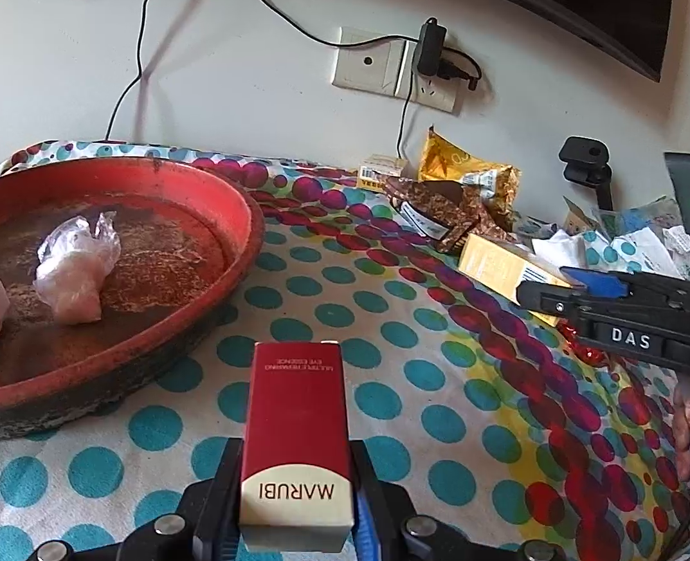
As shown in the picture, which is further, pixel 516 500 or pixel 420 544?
pixel 516 500

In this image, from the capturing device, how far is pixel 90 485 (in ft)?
0.370

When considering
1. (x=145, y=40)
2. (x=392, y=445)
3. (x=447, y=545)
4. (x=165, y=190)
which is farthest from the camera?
(x=145, y=40)

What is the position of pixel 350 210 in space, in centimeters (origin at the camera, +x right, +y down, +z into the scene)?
(0.6, -7.2, 40.3)

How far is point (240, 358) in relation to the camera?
0.636ft

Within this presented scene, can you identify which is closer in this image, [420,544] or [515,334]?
[420,544]

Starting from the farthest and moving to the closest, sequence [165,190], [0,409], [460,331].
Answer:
1. [165,190]
2. [460,331]
3. [0,409]

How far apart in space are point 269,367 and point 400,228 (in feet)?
0.980

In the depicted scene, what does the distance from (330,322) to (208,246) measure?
0.116 metres

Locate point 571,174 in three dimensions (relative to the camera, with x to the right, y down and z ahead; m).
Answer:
(0.357, -0.178, 0.535)

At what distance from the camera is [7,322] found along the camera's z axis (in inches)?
6.67

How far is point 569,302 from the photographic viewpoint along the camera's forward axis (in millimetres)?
201

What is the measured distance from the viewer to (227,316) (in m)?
0.220

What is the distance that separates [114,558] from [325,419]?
66 mm

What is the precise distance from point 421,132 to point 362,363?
1.370ft

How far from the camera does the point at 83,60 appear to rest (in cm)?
40.7

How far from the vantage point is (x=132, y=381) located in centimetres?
14.7

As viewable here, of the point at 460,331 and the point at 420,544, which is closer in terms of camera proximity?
the point at 420,544

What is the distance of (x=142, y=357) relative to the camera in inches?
5.41

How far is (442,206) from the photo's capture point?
31.8 centimetres

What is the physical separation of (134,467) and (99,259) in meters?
0.129

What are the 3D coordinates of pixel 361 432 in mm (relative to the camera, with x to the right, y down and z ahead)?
(8, 69, 171)

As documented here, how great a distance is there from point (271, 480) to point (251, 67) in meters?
0.510
